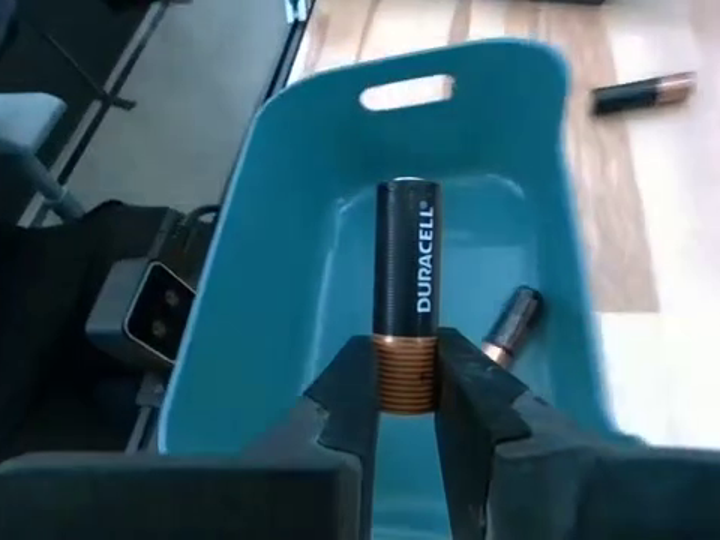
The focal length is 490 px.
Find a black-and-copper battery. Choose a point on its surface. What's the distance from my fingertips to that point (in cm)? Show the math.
Where the fingertips would meet: pixel (392, 355), depth ≈ 10.9 cm
Black-and-copper battery: pixel (408, 195), depth ≈ 9.9 cm
Ahead = object depth − fingertip depth = 9.9 − 10.9 = -1.0 cm
Right of the fingertips ≈ 0.2 cm
Down from the fingertips ≈ -3.4 cm
Total distance = √(ahead² + right² + down²) = √((-1.0)² + 0.2² + (-3.4)²) = 3.5 cm
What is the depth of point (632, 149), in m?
0.259
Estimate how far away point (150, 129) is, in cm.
172.1
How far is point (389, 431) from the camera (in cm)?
21.6
